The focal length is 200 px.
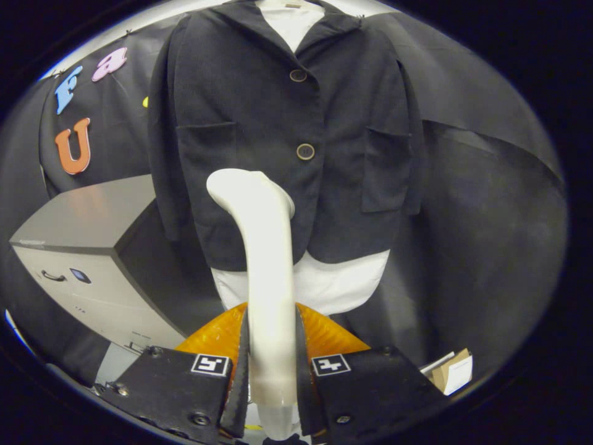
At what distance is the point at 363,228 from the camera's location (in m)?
0.298

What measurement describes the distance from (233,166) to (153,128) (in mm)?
143

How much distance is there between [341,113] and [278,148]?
0.106 m

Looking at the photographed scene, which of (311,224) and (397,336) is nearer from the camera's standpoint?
(311,224)

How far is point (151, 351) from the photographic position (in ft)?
0.164

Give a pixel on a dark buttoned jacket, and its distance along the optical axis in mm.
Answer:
[283,136], 220 mm

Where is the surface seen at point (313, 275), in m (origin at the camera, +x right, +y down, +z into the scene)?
(0.030, 0.102, 0.322)

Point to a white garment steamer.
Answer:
(264, 272)

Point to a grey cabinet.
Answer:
[85,247]

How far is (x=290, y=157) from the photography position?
0.234 m

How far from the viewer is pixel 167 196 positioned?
9.61 inches

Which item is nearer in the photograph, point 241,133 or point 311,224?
point 241,133

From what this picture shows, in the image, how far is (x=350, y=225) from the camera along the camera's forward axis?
0.291 meters

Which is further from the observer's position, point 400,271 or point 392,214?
point 400,271

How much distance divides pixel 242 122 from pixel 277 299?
21.6 cm

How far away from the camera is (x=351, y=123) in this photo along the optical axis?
23.1 centimetres

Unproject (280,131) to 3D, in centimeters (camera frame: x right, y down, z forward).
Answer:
(-1.6, -12.6, 21.7)

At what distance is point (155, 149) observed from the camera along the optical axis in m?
0.208

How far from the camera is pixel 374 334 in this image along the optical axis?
2.791ft

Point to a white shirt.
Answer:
(332, 284)

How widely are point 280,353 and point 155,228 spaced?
0.281 meters
